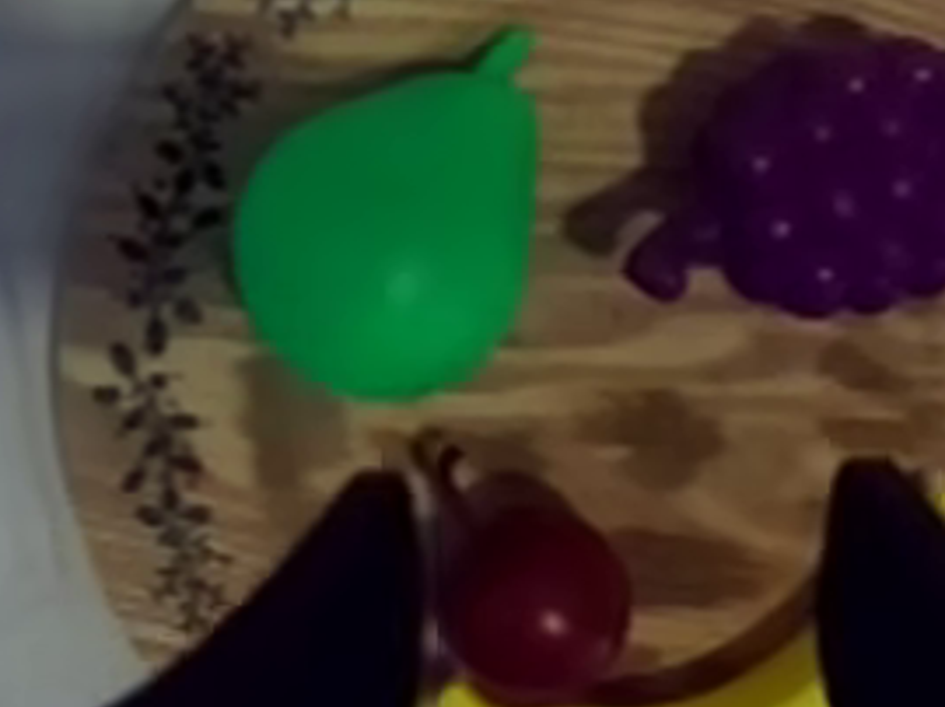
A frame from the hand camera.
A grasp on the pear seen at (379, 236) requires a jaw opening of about 7.2 centimeters.
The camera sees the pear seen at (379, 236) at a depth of 29.5 centimeters.
